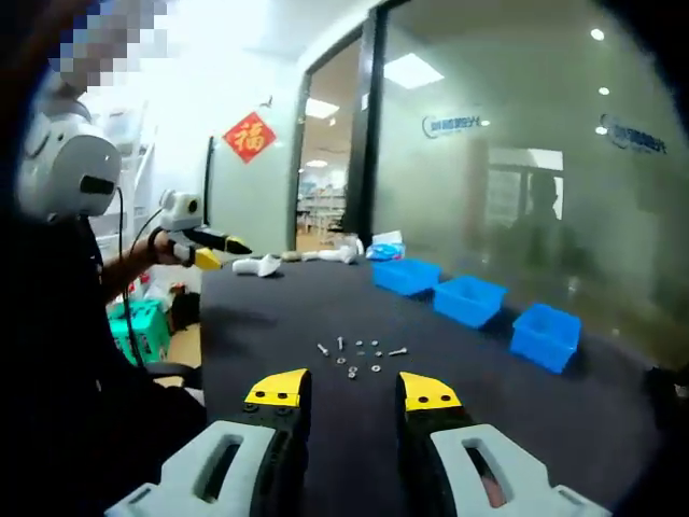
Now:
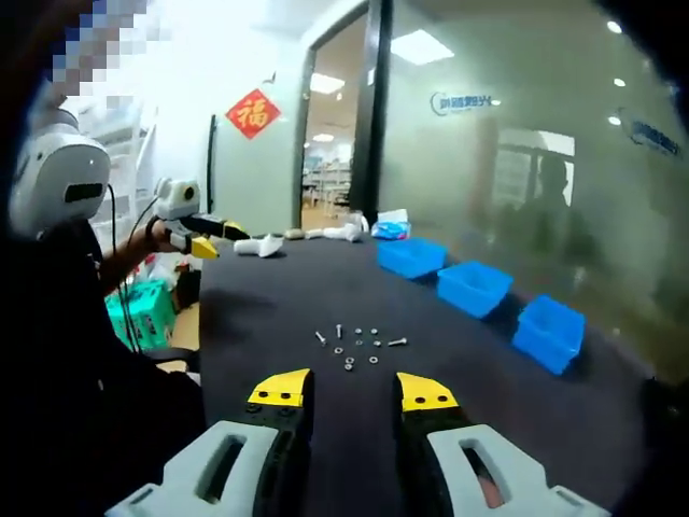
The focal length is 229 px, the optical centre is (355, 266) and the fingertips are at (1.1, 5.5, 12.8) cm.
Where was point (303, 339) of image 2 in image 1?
[305, 351]
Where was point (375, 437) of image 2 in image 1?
[377, 441]
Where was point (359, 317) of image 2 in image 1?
[359, 330]
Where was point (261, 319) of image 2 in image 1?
[262, 334]
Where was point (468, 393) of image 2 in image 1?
[469, 396]
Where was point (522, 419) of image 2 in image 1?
[524, 417]
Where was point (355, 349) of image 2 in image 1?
[358, 359]
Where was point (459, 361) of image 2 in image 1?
[458, 367]
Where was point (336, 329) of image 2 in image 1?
[337, 342]
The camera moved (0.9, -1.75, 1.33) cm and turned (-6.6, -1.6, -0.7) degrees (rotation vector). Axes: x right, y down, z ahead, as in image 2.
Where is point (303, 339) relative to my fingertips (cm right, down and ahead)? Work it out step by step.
Match in image 1: (305, 351)
Lens distortion: too large to triangulate
Depth ≈ 29.0 cm
Right of the camera ≈ -7.0 cm
Down from the camera ≈ 9.8 cm
Offset = (right, down, depth) - fingertips = (-7.0, 9.8, 29.0) - (1.1, 5.5, 12.8) = (-8.1, 4.3, 16.2) cm
Between the fingers? no
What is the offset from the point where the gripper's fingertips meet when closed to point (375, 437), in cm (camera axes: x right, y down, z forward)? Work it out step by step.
Match in image 1: (377, 441)
Lens distortion: noticeable, but triangulation still works here
Corrected for the turn = (377, 441) rotated by (6.6, 1.6, 0.7) degrees = (380, 403)
Disparity in y = 403 - 437 = -34 px
Pixels from centre = 403 - 266 = 137 px
Depth = (focal length * move down - pixels from centre * move ahead) / disparity = (229 * (-1.75) - 137 * 1.33) / (-34) = (-400.75 - 182.21) / (-34) = -582.96 / (-34) = 17.1 cm
Right of the camera ≈ 1.9 cm
Down from the camera ≈ 16.1 cm
Offset = (right, down, depth) - fingertips = (1.9, 16.1, 17.1) - (1.1, 5.5, 12.8) = (0.8, 10.6, 4.3) cm
Between the fingers? no
